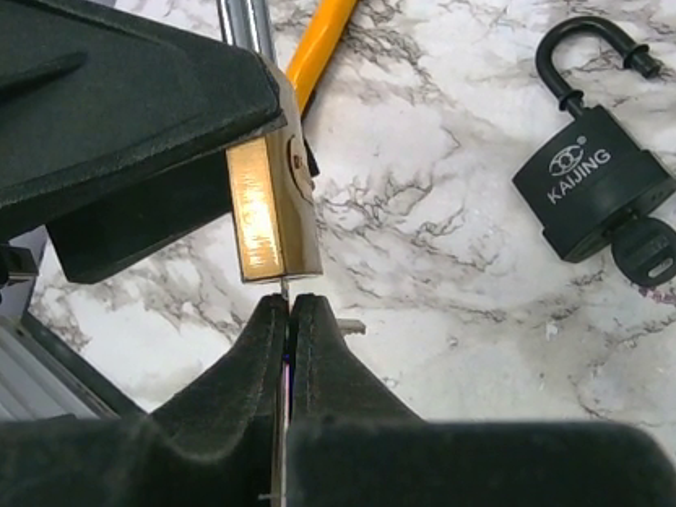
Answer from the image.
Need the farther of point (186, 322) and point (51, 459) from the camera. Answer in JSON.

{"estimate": "point (186, 322)"}

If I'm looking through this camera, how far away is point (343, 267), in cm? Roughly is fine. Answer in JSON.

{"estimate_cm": 39}

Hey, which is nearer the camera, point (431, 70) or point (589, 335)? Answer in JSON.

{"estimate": "point (589, 335)"}

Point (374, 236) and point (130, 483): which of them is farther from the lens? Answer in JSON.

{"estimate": "point (374, 236)"}

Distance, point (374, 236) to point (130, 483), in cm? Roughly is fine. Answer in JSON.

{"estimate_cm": 34}

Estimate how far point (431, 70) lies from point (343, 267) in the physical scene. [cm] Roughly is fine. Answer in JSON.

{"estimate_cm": 13}

